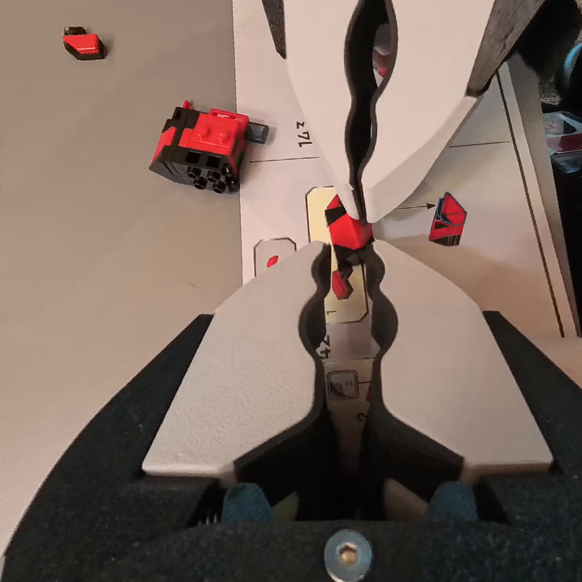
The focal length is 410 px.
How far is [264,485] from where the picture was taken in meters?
0.071

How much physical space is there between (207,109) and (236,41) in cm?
3.9

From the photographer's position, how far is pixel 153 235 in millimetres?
174

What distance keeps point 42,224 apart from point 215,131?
0.264 ft

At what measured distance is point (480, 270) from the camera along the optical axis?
0.153 meters

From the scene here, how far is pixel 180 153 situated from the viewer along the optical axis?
0.161m

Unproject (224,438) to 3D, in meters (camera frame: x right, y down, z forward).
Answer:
(-0.010, 0.024, 0.072)

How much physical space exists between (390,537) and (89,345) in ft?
0.472

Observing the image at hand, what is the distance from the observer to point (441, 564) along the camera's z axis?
48 millimetres

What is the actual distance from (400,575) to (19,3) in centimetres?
27.1

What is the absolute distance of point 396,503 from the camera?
13.2cm

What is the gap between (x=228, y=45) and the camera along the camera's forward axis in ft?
0.627

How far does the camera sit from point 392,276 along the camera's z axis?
4.13 inches

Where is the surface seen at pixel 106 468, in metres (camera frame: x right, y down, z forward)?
(-0.028, 0.028, 0.070)

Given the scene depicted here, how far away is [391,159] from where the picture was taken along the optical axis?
0.384ft

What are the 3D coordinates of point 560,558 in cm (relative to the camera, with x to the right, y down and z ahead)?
(3.3, 3.2, 4.6)
